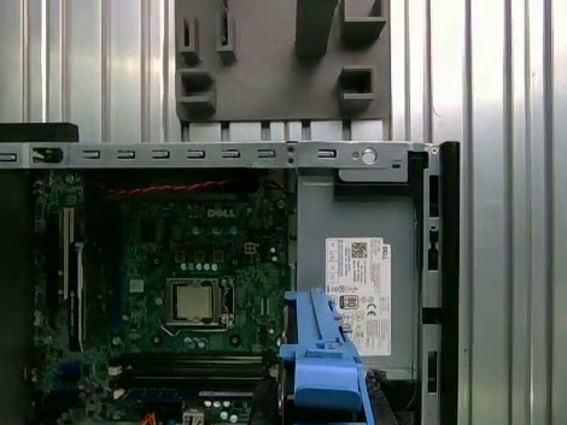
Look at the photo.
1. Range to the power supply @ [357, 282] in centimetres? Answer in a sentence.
The camera is 31.0 cm from the power supply @ [357, 282].
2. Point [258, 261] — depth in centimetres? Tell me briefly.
About 45.2 cm.
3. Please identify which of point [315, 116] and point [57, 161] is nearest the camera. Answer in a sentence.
Point [57, 161] sits closer.
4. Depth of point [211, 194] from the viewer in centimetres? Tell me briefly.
Maybe 31.1 cm.
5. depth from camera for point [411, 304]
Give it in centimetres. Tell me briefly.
About 30.8 cm.
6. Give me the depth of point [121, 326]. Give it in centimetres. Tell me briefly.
45.3 cm or so.
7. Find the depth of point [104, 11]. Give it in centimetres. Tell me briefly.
About 47.2 cm from the camera.
